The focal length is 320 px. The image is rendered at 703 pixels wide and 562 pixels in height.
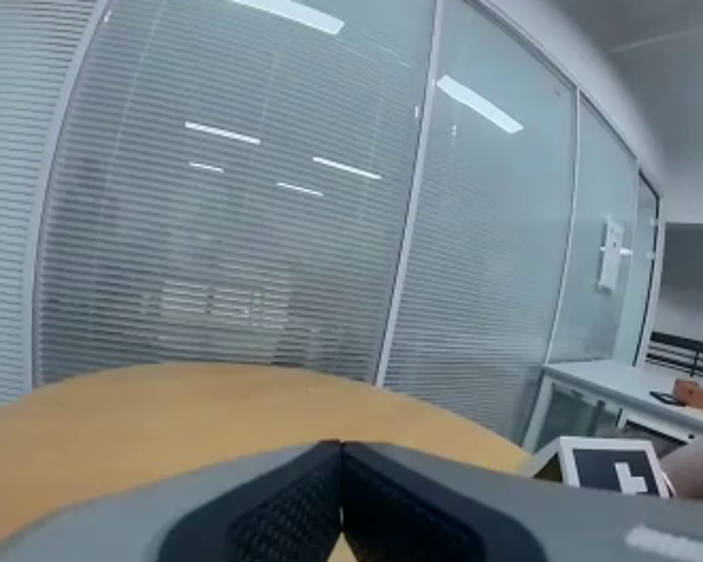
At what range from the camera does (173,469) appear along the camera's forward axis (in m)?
0.369

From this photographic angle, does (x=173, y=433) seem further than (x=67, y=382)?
No

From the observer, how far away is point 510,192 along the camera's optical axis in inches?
52.95

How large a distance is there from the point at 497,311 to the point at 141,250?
1.379 m

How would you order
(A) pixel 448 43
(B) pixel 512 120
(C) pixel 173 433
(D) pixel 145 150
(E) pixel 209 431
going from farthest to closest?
(B) pixel 512 120 > (A) pixel 448 43 > (D) pixel 145 150 > (E) pixel 209 431 > (C) pixel 173 433

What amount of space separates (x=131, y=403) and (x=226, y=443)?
0.712 feet

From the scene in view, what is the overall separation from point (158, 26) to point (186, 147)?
39.5cm

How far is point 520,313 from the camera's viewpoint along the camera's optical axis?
1464 mm

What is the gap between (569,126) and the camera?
157.4 cm

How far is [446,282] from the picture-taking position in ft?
3.981

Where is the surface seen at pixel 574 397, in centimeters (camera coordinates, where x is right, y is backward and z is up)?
(131.2, -162.9, -67.6)

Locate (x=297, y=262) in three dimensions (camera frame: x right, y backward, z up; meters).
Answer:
(-0.164, -0.960, 0.055)

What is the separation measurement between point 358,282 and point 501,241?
2.353 ft

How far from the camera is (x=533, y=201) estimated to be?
1.435 m

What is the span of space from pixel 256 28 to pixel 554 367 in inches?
78.83

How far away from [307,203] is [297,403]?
57.8 cm

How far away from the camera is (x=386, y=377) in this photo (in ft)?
3.727

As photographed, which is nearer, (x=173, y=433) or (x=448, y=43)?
(x=173, y=433)

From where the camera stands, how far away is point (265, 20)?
826 mm

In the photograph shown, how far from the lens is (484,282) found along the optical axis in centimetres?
131.6

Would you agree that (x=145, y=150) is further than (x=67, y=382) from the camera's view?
Yes

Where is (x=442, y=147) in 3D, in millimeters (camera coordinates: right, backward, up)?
(343, -1147, 502)

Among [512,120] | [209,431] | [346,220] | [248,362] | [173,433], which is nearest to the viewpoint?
[173,433]
